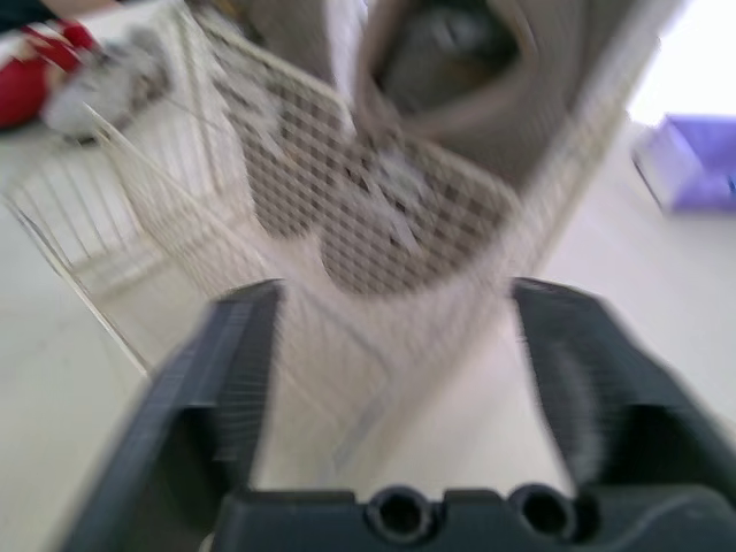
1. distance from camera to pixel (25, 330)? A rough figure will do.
327 mm
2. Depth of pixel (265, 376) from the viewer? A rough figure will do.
84 mm
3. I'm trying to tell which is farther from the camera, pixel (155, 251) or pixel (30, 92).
pixel (30, 92)
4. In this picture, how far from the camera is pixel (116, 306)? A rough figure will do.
347 mm
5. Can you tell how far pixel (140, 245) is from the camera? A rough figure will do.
386 mm
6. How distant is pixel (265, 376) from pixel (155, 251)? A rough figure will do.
344 mm
